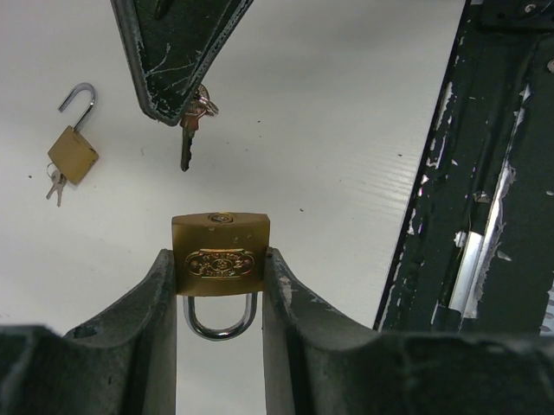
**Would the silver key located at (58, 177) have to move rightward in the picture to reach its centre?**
Yes

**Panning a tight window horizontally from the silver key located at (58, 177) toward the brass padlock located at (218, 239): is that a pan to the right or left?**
Right

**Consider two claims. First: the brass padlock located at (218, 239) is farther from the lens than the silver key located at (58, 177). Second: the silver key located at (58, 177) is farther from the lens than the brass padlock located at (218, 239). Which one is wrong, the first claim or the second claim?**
The first claim

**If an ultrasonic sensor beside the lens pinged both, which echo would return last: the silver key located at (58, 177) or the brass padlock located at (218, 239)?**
The silver key

